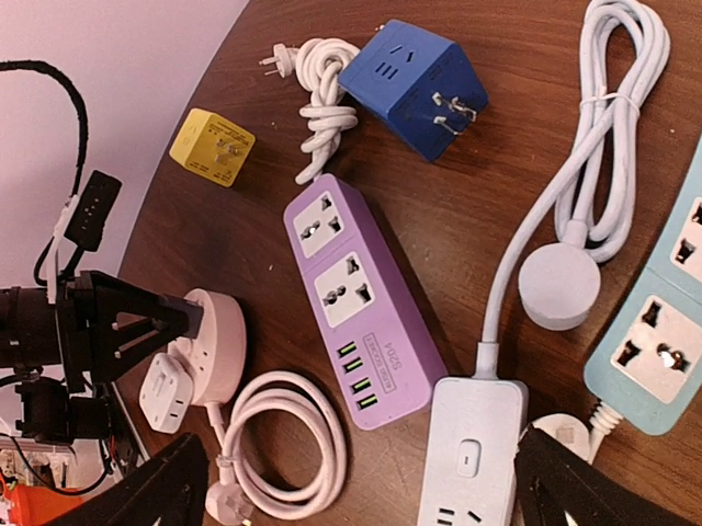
<question>Estimate depth: pixel x=441, y=487. Round it.</question>
<answer>about 15 centimeters</answer>
<question>Estimate depth: pixel x=377, y=479. Round it.</question>
<answer>about 20 centimeters</answer>
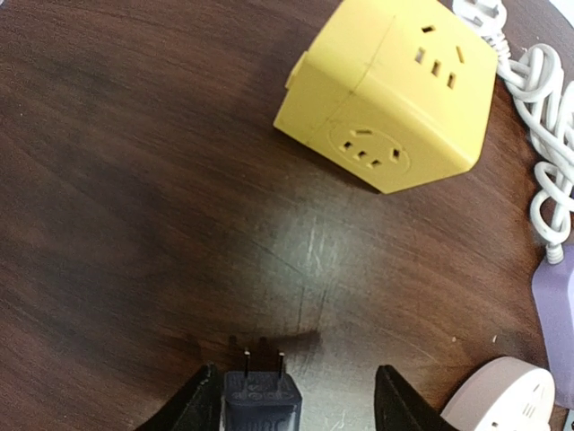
<question>Estimate depth: pixel x=418, y=112. Round it.</question>
<answer>about 7 centimeters</answer>
<question>Estimate depth: pixel x=272, y=80. Round it.</question>
<answer>about 13 centimeters</answer>
